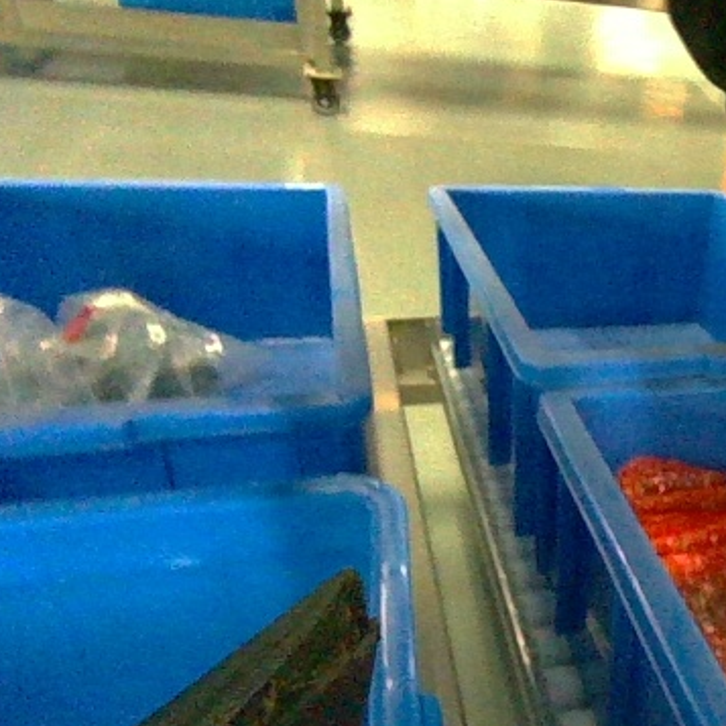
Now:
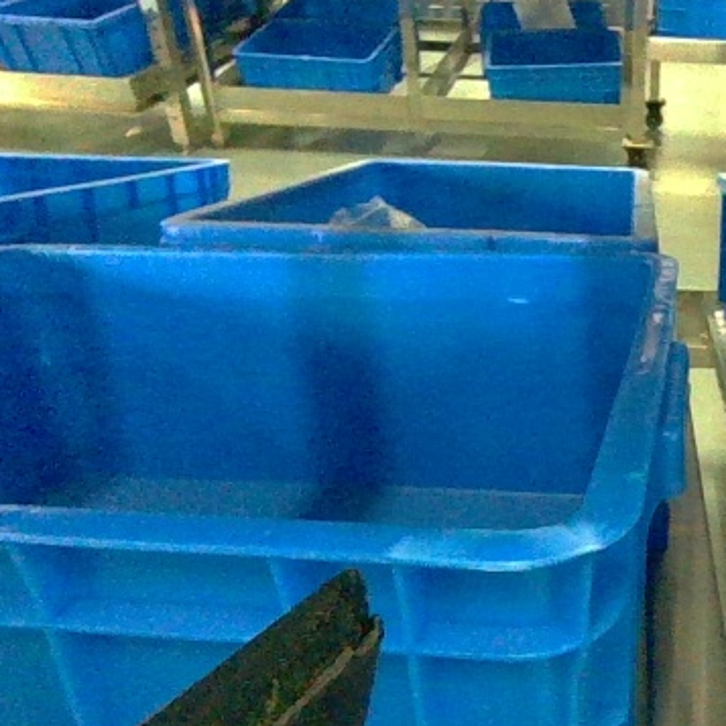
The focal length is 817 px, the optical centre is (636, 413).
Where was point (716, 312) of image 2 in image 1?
[442, 342]
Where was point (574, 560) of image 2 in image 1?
out of view
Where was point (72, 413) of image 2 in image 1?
out of view
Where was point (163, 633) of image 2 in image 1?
out of view
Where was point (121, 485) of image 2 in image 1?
out of view
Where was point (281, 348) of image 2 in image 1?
out of view
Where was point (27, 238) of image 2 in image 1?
out of view
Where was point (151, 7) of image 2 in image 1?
out of view
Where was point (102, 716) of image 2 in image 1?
out of view
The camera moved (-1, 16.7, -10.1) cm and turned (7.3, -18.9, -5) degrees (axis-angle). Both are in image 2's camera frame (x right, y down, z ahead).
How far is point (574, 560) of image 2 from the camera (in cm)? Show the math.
In image 1: out of view, so can't triangulate
Depth ≈ 18.5 cm
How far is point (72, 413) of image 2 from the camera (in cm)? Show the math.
In image 1: out of view, so can't triangulate
Depth ≈ 53.8 cm
